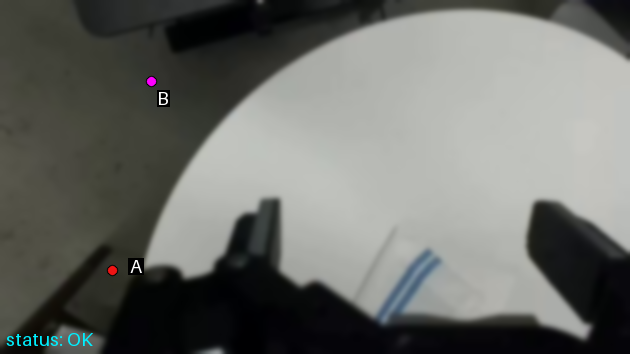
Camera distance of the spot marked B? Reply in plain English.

4.6 ft from the camera.

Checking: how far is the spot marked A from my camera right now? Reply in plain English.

Close to 4.8 ft.

